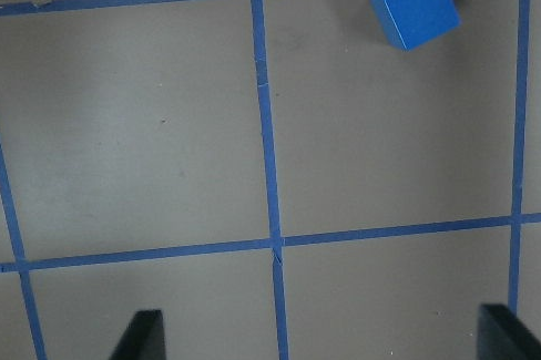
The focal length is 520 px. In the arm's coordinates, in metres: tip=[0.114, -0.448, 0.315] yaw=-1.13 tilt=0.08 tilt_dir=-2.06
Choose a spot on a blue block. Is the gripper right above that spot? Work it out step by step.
Blue block: at (416, 11)
Where the gripper would land: (277, 138)
Offset right in the image ≈ 0.110 m
Offset up in the image ≈ 0.109 m
Image right, in the arm's axes = (cos(yaw), sin(yaw)) = (cos(-1.13), sin(-1.13)) = (0.427, -0.904)
Image up, in the arm's axes = (-sin(yaw), cos(yaw)) = (0.904, 0.427)
Move = offset right × image right + offset up × image up = 0.110 × (0.427, -0.904) + 0.109 × (0.904, 0.427) = (0.146, -0.053) m
Target = tip + move = (0.114, -0.448) + (0.146, -0.053) = (0.260, -0.501) m
Length of the move = √(0.146² + (-0.053)²) = 0.155 m
Lined up (within 0.02 m)? 0.155 ≥ 0.02, so no
